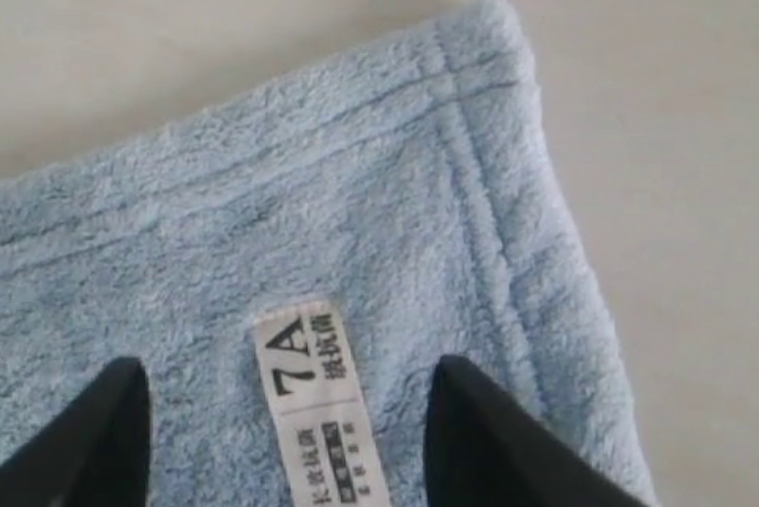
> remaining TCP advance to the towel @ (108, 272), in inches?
2.3 in.
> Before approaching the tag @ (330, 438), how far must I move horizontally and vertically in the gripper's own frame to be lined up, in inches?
Right 0.3 in, down 1.1 in.
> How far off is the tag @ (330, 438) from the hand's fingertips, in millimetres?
42 mm.
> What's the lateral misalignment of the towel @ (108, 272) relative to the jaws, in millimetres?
Left 40 mm.
